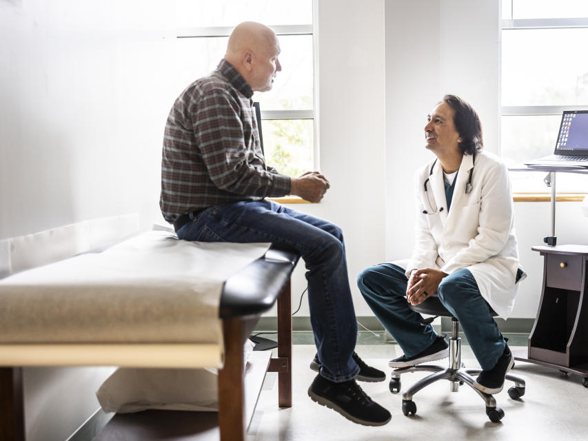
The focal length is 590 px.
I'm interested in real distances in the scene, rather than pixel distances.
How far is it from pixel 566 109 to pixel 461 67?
2.57 feet

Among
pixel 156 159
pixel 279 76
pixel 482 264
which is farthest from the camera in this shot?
pixel 279 76

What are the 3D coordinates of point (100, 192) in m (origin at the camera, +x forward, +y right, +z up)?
(2.42, -0.78, 0.11)

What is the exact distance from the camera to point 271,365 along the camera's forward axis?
248cm

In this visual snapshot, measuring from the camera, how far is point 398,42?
136 inches

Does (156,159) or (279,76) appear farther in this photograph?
(279,76)

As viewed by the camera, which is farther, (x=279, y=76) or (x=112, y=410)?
(x=279, y=76)

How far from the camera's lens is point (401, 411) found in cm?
254

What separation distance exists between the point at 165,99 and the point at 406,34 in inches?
57.5

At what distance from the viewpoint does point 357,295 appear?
12.2ft

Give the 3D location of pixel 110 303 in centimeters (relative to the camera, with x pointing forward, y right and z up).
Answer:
(125, -38, -17)

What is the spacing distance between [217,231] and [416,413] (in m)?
1.19

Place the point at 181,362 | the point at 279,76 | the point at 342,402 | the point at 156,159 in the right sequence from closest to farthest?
the point at 181,362 → the point at 342,402 → the point at 156,159 → the point at 279,76

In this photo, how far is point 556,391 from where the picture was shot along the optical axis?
2.71 metres

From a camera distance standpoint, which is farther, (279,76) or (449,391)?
(279,76)

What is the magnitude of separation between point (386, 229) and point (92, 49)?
192cm

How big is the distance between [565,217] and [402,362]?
1.61 meters

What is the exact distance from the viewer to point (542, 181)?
12.5ft

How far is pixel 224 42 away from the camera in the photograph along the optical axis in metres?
3.94

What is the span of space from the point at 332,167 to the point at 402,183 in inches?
17.8

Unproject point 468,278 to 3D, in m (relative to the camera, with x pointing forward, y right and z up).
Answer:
(2.43, 0.71, -0.24)

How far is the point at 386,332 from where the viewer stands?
3.63 m

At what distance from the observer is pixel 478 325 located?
2370mm
